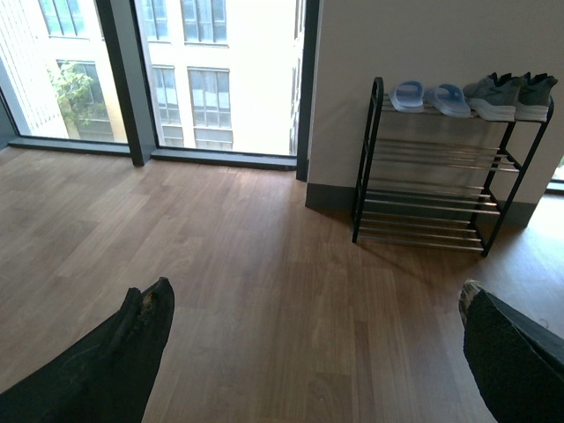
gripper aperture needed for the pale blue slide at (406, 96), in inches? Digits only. 3.9
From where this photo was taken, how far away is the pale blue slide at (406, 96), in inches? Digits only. 41.7
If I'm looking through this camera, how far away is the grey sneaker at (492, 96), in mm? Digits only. 998
